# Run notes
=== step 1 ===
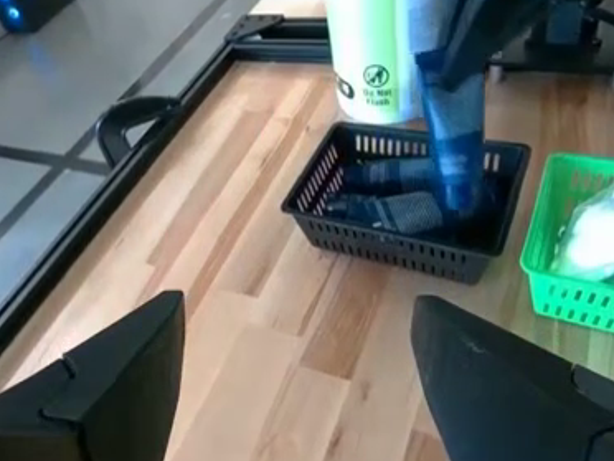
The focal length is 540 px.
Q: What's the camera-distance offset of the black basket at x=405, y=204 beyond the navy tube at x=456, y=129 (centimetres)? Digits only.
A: 7.0
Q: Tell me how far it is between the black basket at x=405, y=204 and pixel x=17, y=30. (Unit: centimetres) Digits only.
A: 382.4
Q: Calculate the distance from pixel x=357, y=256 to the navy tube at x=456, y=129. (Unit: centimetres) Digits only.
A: 12.7
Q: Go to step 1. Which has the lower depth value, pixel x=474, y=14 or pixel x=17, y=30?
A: pixel x=474, y=14
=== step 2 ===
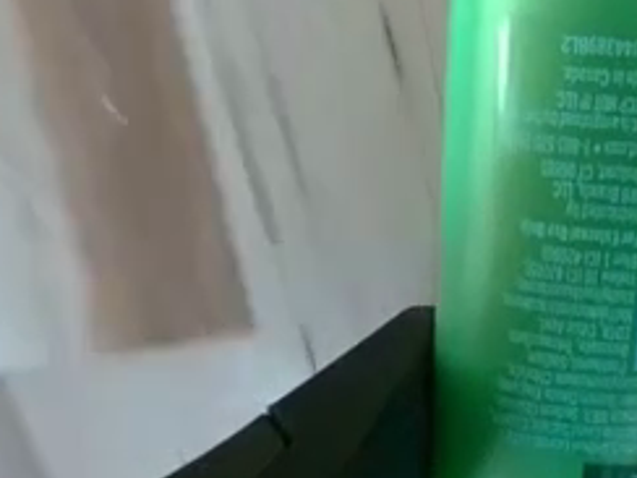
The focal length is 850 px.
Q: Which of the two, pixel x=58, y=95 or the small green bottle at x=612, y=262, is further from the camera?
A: pixel x=58, y=95
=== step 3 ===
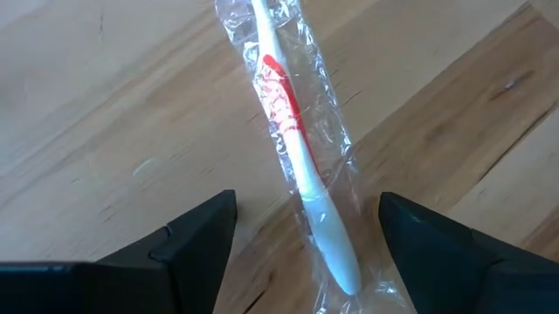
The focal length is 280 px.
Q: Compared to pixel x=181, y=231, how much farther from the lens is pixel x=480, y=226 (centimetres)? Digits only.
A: 4.0
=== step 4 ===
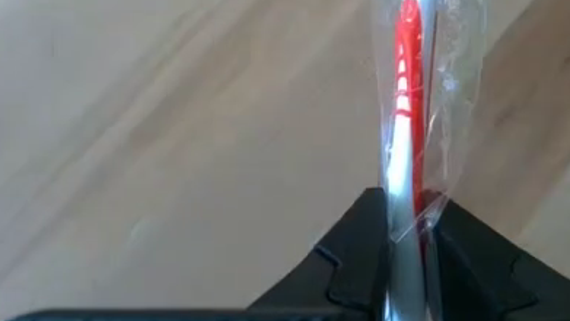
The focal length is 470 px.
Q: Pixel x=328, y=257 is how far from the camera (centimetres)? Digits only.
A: 7.3
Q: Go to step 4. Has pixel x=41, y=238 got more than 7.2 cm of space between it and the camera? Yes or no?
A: Yes.
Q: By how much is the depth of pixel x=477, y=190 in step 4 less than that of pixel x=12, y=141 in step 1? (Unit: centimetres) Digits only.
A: 229.1
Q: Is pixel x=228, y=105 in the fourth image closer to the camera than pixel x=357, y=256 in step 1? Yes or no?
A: Yes.
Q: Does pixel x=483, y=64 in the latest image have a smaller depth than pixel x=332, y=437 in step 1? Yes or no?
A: Yes.
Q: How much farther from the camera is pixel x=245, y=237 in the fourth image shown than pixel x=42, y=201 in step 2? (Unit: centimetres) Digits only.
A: 3.2
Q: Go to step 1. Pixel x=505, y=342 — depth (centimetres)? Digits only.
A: 8.6
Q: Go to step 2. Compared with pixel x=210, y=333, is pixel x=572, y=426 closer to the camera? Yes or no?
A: Yes.
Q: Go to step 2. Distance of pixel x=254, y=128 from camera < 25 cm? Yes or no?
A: Yes.
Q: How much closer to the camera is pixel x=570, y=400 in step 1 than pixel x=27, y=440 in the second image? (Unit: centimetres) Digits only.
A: 5.9
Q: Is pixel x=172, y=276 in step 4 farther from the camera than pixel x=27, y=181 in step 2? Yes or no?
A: Yes.
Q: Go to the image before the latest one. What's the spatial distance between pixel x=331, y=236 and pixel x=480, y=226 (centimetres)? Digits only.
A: 6.2
